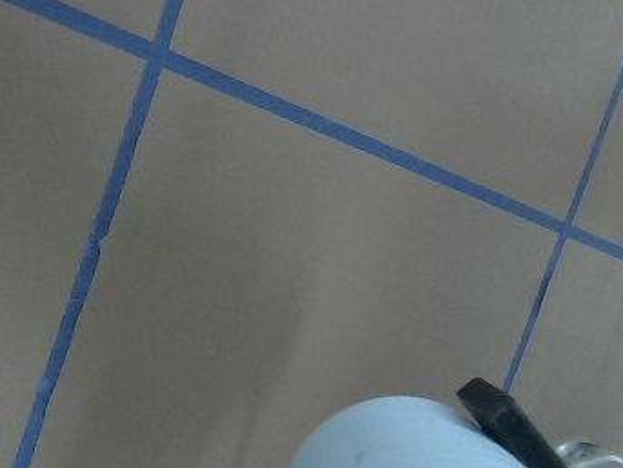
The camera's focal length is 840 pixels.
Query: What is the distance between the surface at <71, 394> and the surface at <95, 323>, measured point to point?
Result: Roughly 4.2 cm.
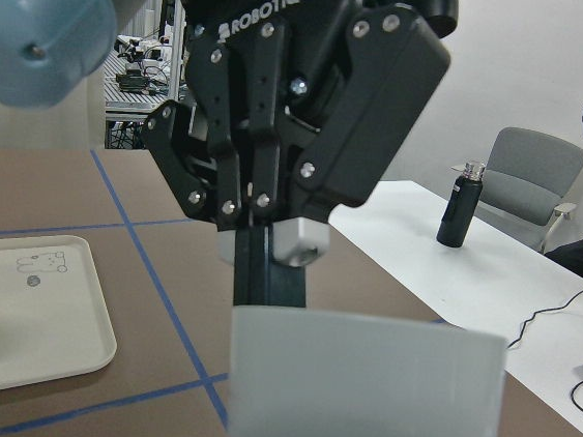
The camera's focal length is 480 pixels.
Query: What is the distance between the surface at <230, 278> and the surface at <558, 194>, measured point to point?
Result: Roughly 211.6 cm.
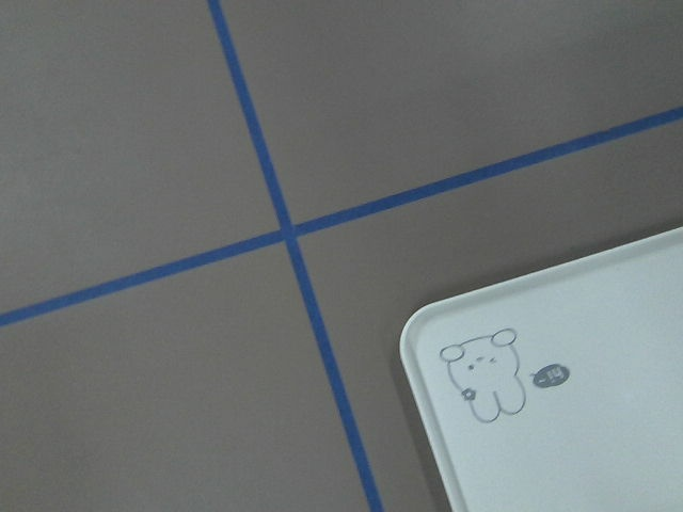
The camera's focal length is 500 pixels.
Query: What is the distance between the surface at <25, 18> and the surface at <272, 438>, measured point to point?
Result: Roughly 40.8 cm.
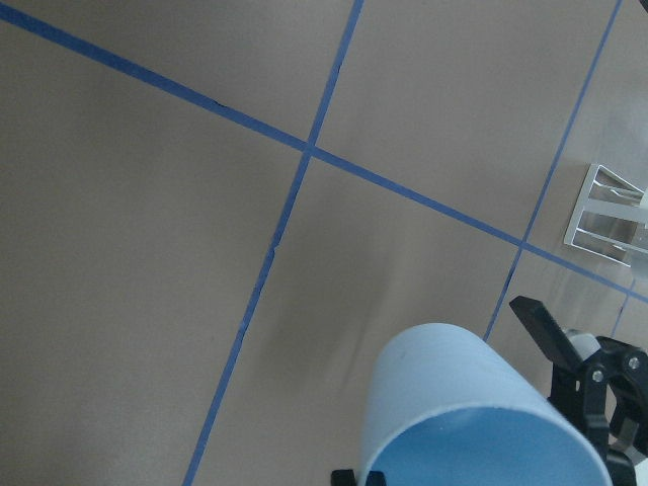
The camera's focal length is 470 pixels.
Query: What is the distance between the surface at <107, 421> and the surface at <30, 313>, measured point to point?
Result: Roughly 12.3 cm.
